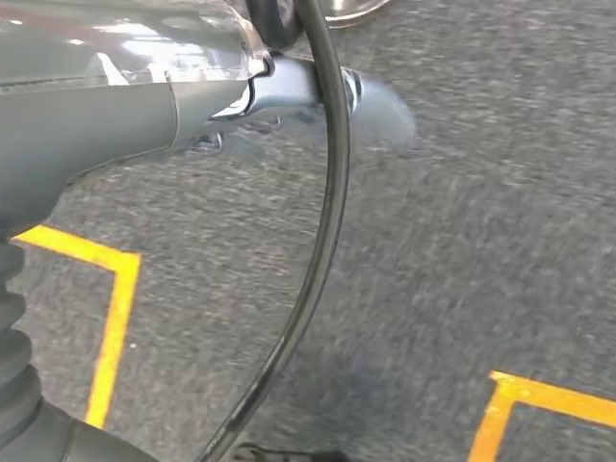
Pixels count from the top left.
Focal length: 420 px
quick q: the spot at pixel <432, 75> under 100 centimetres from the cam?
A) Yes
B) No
A) Yes
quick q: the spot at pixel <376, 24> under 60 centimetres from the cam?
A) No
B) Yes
A) No
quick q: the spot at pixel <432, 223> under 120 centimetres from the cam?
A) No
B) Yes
B) Yes
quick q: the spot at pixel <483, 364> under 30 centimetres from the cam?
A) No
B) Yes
A) No
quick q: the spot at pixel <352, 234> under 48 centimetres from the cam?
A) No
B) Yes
A) No
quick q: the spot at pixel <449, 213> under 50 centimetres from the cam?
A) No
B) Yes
A) No
